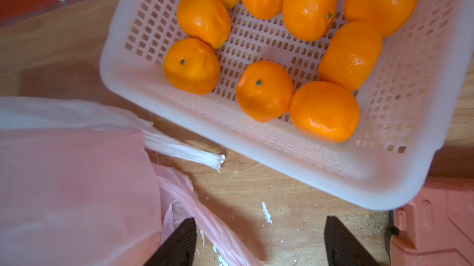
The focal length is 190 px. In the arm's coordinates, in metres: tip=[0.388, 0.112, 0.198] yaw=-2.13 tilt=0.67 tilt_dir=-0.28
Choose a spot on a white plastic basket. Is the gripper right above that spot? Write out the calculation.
White plastic basket: at (372, 170)
Where the gripper would land: (289, 181)
Offset right in the image ~ 0.084 m
Offset up in the image ~ 0.022 m
Image right, in the arm's axes = (cos(yaw), sin(yaw)) = (cos(-2.13), sin(-2.13)) = (-0.531, -0.848)
Image up, in the arm's axes = (-sin(yaw), cos(yaw)) = (0.848, -0.531)
Move = offset right * image right + offset up * image up = 0.084 * (-0.531, -0.848) + 0.022 * (0.848, -0.531) = (-0.026, -0.083) m
Goal = tip + move = (0.388, 0.112) + (-0.026, -0.083) = (0.362, 0.029) m
Length of the move = sqrt((-0.026)**2 + (-0.083)**2) = 0.087 m
Lined up (within 0.02 m)? 0.087 >= 0.02, so no
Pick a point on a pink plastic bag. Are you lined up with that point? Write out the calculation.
Pink plastic bag: at (56, 257)
Where the gripper would land: (289, 181)
Offset right in the image ~ -0.184 m
Offset up in the image ~ -0.045 m
Image right, in the arm's axes = (cos(yaw), sin(yaw)) = (cos(-2.13), sin(-2.13)) = (-0.531, -0.848)
Image up, in the arm's axes = (-sin(yaw), cos(yaw)) = (0.848, -0.531)
Move = offset right * image right + offset up * image up = -0.184 * (-0.531, -0.848) + (-0.045) * (0.848, -0.531) = (0.060, 0.180) m
Goal = tip + move = (0.388, 0.112) + (0.060, 0.180) = (0.448, 0.292) m
Length of the move = sqrt(0.060**2 + 0.180**2) = 0.190 m
Lined up (within 0.02 m)? 0.190 >= 0.02, so no
